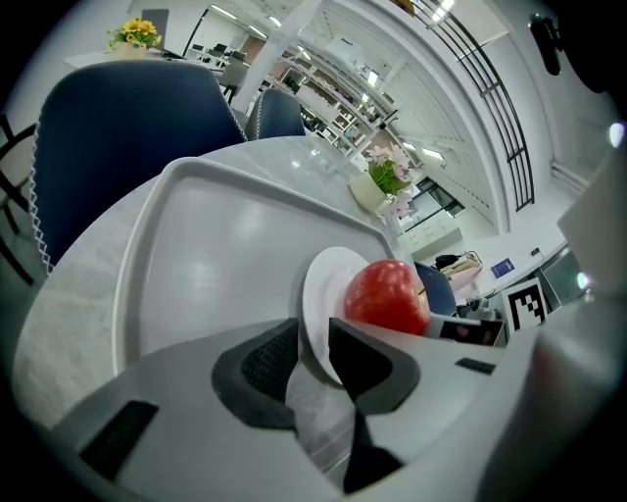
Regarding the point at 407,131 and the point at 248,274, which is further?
the point at 407,131

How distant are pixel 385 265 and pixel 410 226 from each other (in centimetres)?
495.2

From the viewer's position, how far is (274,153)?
0.884 ft

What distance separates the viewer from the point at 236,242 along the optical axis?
4.83 inches

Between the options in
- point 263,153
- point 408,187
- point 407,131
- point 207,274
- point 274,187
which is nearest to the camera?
point 207,274

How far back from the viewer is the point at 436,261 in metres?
2.623

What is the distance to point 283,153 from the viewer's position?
0.972 feet

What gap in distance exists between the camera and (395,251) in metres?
0.467

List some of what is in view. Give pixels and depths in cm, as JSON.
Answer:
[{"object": "apple", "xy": [385, 294], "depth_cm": 11.7}]

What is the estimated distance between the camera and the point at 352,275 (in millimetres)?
174

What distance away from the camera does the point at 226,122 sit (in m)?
0.228

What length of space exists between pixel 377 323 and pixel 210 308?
13.2 centimetres

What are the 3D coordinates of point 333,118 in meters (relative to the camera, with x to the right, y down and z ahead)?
(0.309, -1.978, 1.797)

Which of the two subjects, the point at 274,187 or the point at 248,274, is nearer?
the point at 248,274

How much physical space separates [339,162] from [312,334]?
654 millimetres

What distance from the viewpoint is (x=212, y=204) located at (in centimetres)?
12.2

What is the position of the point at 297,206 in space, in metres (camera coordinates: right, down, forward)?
(-0.022, -0.058, 0.197)

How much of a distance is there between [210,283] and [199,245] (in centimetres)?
3.3
